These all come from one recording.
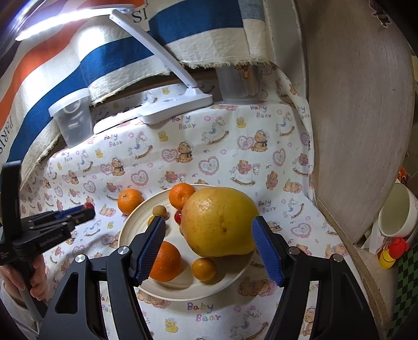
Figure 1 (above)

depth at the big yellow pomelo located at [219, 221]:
13.9 centimeters
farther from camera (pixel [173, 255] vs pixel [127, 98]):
Pixel [127, 98]
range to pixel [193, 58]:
18.9 centimeters
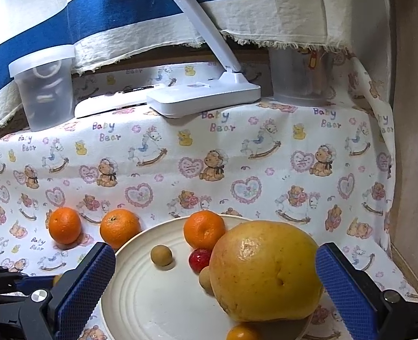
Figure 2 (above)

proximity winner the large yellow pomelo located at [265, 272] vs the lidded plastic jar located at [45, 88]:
The large yellow pomelo
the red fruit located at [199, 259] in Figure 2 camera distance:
22.6 centimeters
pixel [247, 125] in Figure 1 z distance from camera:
25.4 centimeters
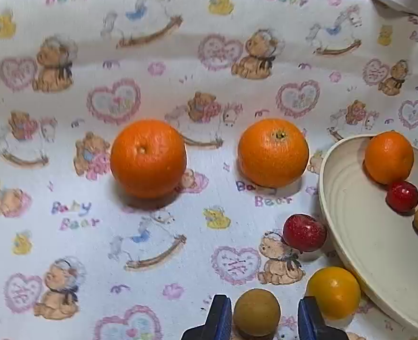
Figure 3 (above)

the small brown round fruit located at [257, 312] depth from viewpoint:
12.0 centimeters
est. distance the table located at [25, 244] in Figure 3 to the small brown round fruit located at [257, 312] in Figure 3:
15.0 centimeters
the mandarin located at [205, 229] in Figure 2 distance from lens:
24.5 centimeters
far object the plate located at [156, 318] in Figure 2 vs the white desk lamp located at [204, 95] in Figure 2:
The white desk lamp
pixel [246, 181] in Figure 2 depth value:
28.4 centimeters
